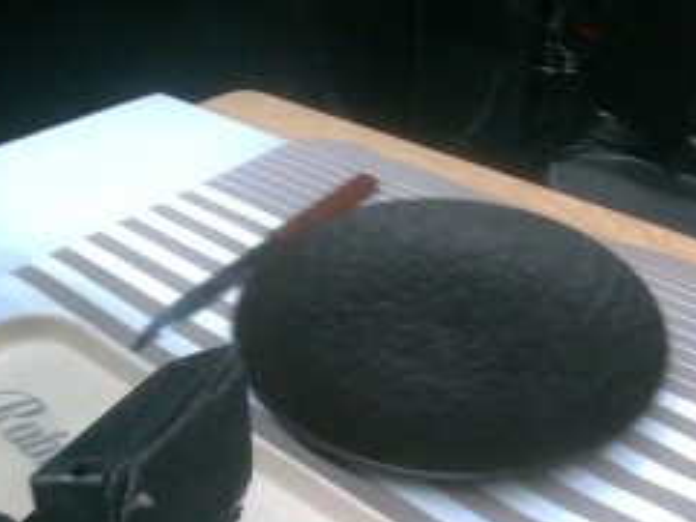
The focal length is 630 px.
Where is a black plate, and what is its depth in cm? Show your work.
Pixel: (453, 329)
Endpoints: (236, 339), (665, 339)
Size in the image = 665 - 236 = 429 px
Physical size: about 20.0 cm
Depth = focal length * physical size / size in the image = 630 * 20.0 / 429 = 29.4 cm
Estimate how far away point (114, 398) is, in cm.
28.0
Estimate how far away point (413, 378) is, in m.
0.291
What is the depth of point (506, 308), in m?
0.332
